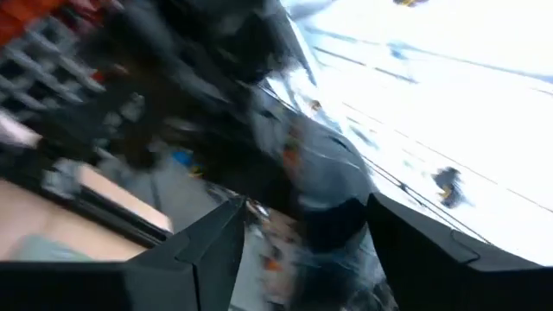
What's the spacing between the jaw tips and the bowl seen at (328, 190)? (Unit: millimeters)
Roughly 14 millimeters.
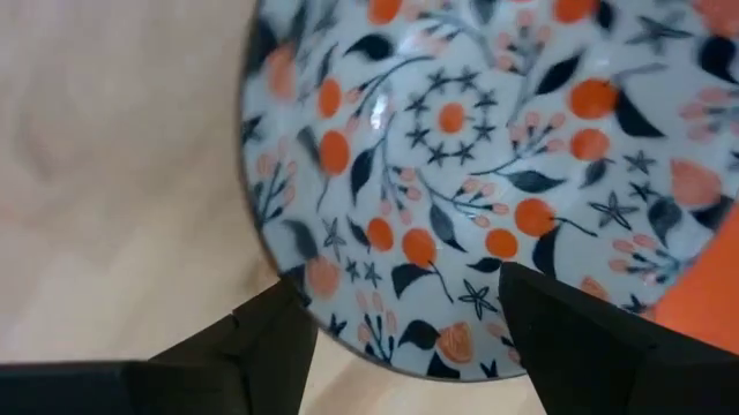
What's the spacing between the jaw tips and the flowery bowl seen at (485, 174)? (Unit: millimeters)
Roughly 51 millimeters.
